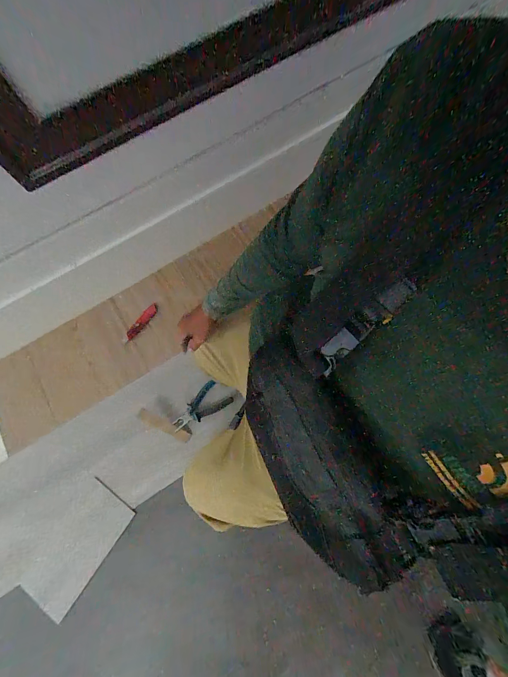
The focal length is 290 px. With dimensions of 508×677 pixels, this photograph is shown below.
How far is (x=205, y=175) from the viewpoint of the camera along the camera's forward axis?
2.423 feet

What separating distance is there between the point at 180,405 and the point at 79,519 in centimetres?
40.3

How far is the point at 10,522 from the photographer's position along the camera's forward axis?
2.581ft

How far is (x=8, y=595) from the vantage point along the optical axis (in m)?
0.735

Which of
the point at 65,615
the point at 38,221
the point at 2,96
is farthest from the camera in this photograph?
the point at 65,615

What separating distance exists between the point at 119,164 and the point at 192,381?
54.8 centimetres

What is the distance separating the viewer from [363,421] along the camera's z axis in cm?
32.6

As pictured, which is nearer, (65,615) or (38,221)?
(38,221)

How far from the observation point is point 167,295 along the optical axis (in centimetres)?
89.9

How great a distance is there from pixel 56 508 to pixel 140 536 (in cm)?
25.8

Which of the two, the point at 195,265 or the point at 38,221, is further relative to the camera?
the point at 195,265

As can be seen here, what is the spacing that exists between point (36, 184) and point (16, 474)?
2.508ft

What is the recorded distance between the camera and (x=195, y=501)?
59.5 centimetres

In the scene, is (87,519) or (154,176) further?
(87,519)

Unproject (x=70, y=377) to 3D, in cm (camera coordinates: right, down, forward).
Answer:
(-54.6, 11.5, 85.9)

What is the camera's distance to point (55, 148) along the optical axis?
0.536 m

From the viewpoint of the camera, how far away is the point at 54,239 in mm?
693

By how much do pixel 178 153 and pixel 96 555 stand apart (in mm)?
1004

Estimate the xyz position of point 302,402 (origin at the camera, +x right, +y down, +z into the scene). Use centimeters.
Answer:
(5.7, 7.6, 34.1)

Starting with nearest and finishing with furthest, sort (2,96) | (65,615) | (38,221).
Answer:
(2,96) → (38,221) → (65,615)

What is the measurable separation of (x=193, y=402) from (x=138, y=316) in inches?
12.64

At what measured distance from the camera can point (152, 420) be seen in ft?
2.557

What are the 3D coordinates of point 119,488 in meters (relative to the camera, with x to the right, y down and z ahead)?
(-0.364, 0.407, 0.781)
